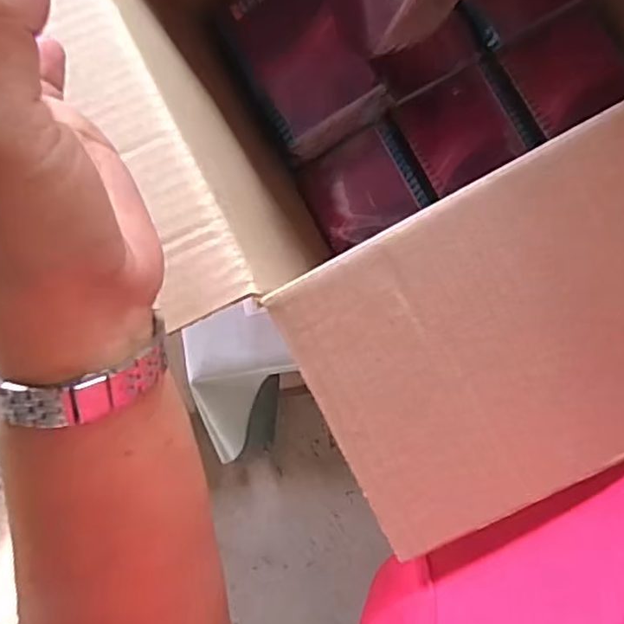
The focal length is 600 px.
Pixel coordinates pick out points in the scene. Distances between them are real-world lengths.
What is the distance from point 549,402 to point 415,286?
3.17 inches

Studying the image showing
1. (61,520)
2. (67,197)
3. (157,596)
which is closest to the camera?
(67,197)

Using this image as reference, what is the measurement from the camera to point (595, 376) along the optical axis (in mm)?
260

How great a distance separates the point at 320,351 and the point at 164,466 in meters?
0.08

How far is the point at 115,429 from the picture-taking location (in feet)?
0.72

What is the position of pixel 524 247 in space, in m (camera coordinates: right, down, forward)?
(0.096, -0.029, 0.261)

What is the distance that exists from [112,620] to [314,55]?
1.319 feet

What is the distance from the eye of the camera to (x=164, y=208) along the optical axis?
0.30 m

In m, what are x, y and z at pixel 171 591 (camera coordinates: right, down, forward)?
(-0.055, 0.113, 0.259)

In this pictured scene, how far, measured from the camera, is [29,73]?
171 mm

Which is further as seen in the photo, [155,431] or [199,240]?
[199,240]

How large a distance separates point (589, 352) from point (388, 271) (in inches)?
3.90

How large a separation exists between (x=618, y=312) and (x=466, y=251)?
0.242 feet

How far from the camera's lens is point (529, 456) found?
268mm

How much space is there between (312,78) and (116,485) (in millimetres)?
363

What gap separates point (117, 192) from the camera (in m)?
0.23

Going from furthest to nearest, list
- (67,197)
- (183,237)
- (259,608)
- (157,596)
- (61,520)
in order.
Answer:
1. (259,608)
2. (183,237)
3. (157,596)
4. (61,520)
5. (67,197)

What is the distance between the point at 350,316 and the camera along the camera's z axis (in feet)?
0.93

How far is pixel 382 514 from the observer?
0.29m

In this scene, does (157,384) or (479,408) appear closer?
(157,384)

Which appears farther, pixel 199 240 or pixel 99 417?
pixel 199 240

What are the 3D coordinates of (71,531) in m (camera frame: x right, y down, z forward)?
(-0.084, 0.079, 0.233)

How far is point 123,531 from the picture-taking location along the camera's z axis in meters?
0.24
